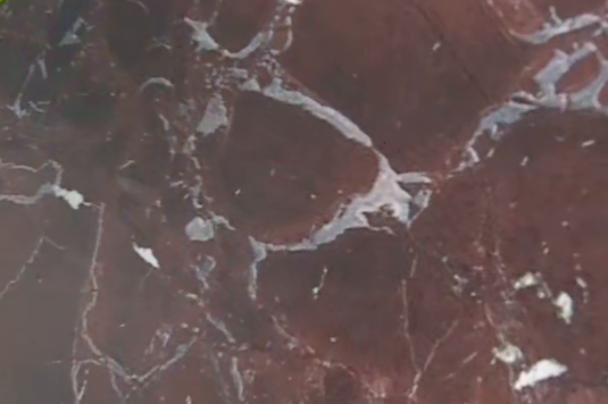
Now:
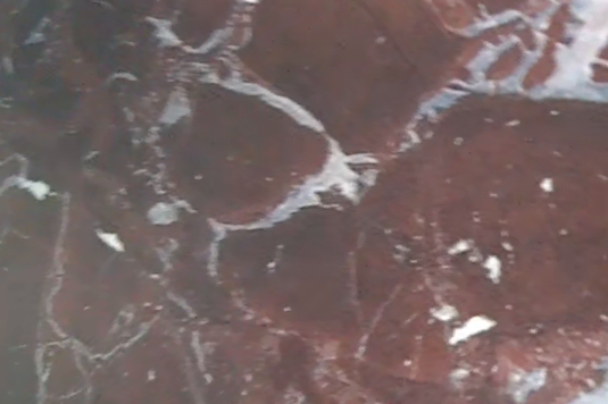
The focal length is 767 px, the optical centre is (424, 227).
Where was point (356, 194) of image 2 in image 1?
[408, 217]
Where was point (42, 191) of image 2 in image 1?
[77, 200]
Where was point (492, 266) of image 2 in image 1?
[564, 304]
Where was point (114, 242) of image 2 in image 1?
[150, 257]
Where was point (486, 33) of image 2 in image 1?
[557, 40]
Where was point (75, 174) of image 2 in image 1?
[110, 183]
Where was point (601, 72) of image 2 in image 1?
out of view
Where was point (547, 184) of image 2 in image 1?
out of view
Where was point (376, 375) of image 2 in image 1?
out of view
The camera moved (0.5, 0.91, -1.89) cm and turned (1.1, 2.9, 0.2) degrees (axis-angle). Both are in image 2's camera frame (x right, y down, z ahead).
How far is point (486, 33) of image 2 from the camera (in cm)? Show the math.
Match in image 1: (557, 40)
Lens distortion: small, but non-square pixels can throw off triangulation
Estimated depth ≈ 18.3 cm
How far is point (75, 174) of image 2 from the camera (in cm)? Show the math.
Match in image 1: (110, 183)
Lens distortion: small
With the camera's turn undone = (110, 183) rotated by (-1.1, -2.9, -0.2) degrees = (64, 198)
Shift in y = 198 - 174 = 24 px
Pixels from centre = 198 - 227 = -29 px
Depth = (focal length * move down - pixels from centre * move ahead) / shift = (767 * 0.91 - (-29) * (-1.89)) / 24 = (697.97 - 54.81) / 24 = 643.16 / 24 = 26.8 cm
